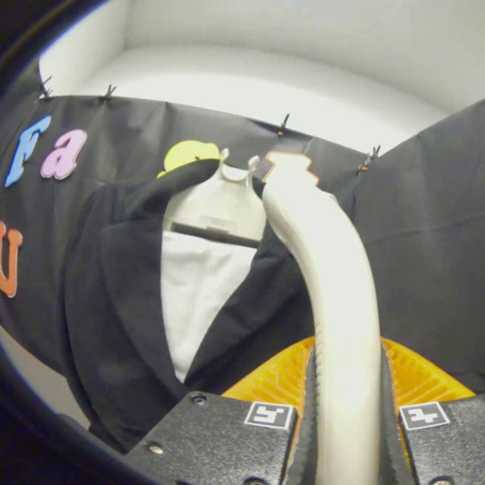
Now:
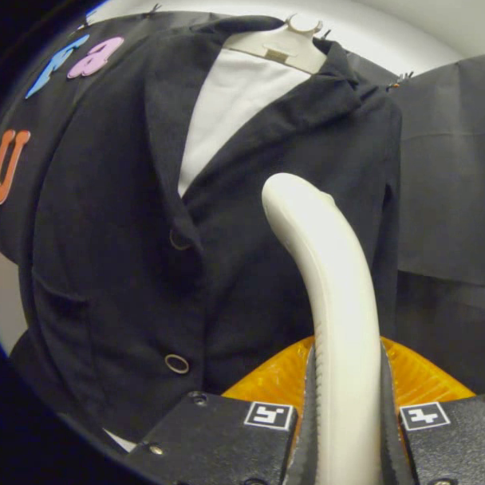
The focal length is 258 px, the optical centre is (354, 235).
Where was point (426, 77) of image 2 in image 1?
[391, 157]
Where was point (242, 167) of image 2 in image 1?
[220, 364]
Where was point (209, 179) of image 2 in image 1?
[200, 374]
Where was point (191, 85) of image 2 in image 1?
[153, 290]
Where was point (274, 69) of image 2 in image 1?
[217, 257]
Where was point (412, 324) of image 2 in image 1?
hidden
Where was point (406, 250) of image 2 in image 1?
hidden
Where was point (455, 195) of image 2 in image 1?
[430, 296]
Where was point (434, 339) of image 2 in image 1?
hidden
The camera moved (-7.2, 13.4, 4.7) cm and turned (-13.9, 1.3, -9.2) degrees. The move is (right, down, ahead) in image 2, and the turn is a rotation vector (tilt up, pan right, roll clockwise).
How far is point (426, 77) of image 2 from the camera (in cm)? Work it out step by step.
In image 1: (391, 157)
Lens distortion: too large to triangulate
Depth by eye ~ 65.1 cm
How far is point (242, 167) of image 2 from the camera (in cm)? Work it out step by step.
In image 1: (220, 364)
Lens distortion: too large to triangulate
Depth by eye ~ 17.9 cm
